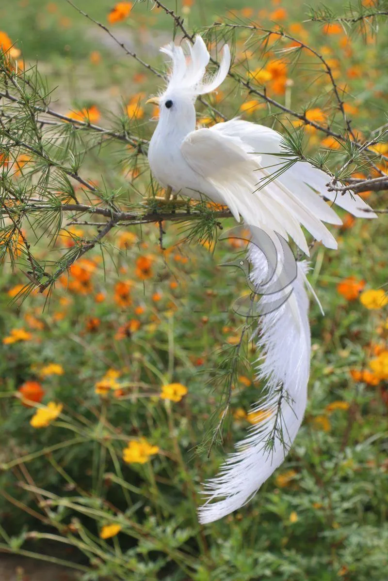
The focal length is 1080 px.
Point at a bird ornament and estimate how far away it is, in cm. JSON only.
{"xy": [270, 217], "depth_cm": 93.6}
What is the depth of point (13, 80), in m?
0.986
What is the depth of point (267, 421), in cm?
98.0
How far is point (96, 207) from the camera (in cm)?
94.4
